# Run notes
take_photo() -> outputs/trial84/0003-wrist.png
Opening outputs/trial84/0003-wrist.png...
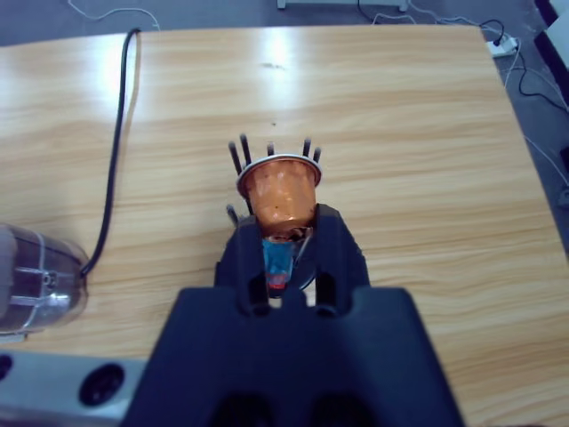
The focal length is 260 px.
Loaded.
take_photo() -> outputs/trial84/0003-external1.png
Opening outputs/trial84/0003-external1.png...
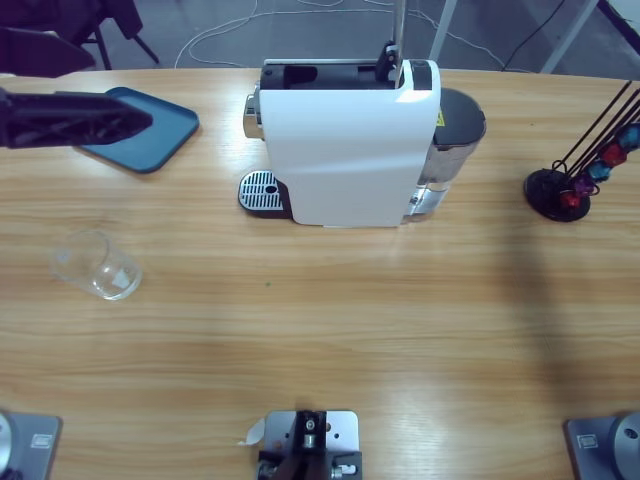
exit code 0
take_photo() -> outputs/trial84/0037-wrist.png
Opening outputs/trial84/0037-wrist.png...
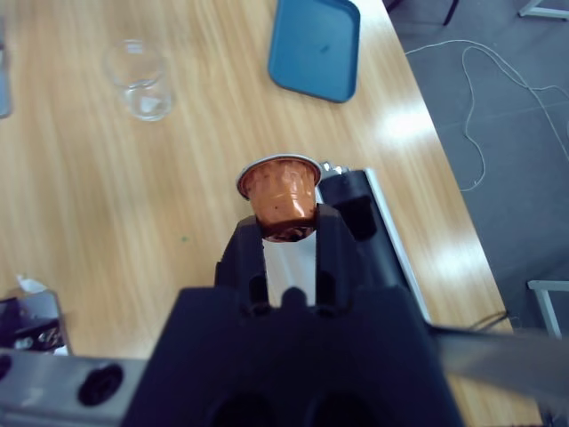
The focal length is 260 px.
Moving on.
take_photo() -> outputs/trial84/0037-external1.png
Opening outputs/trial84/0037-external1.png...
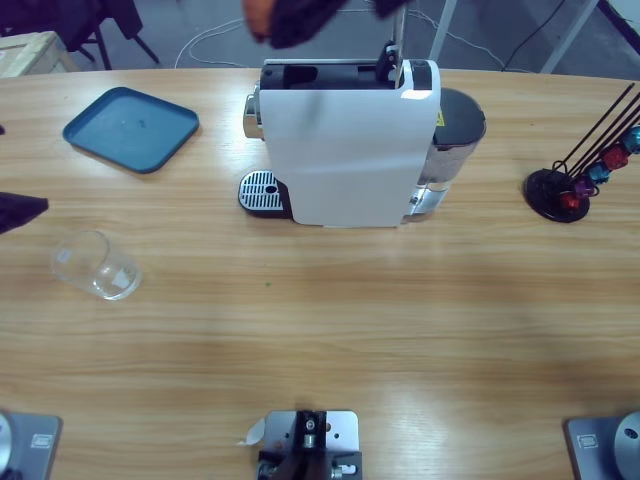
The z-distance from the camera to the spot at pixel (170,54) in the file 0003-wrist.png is 15.4 in.
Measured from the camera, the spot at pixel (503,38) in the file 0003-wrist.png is 53.6 in away.
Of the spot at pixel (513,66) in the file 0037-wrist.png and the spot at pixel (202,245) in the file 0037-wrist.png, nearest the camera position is the spot at pixel (202,245) in the file 0037-wrist.png.
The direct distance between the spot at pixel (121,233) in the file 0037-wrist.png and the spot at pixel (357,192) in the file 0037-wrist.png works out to 13.0 in.
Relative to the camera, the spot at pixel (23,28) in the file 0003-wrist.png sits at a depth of 50.1 in.
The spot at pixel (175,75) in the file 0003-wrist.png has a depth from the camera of 15.0 in.
